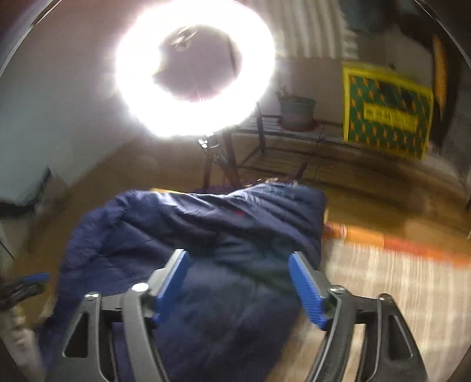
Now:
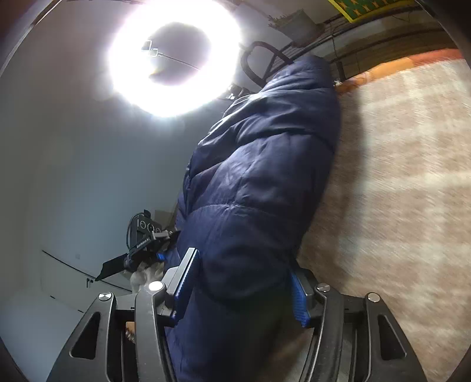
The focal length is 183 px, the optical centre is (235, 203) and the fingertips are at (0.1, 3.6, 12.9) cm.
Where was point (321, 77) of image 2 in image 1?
[315, 216]
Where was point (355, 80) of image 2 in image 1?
[333, 230]
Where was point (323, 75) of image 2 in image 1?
[318, 215]
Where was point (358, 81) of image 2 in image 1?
[334, 231]
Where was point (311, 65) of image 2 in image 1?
[310, 199]
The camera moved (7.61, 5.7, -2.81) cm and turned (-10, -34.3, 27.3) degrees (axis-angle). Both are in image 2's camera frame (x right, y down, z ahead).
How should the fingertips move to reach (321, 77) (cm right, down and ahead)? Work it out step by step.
Match in image 1: (315, 216)
Lens distortion: too large to triangulate
Estimated depth ≈ 13.0 cm
Right of the camera ≈ 8.3 cm
Down from the camera ≈ -12.2 cm
From the fingertips = (right, down, depth) - fingertips = (8.3, -12.2, 13.0) - (0.1, 3.6, 12.9) = (8.2, -15.8, 0.1) cm
Would closing now pinch that exact spot? no
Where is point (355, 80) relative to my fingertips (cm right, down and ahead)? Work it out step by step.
Match in image 1: (333, 230)
Lens distortion: too large to triangulate
Estimated depth ≈ 13.4 cm
Right of the camera ≈ 13.3 cm
Down from the camera ≈ -13.6 cm
From the fingertips = (right, down, depth) - fingertips = (13.3, -13.6, 13.4) - (0.1, 3.6, 12.9) = (13.2, -17.2, 0.5) cm
Would closing now pinch that exact spot? no
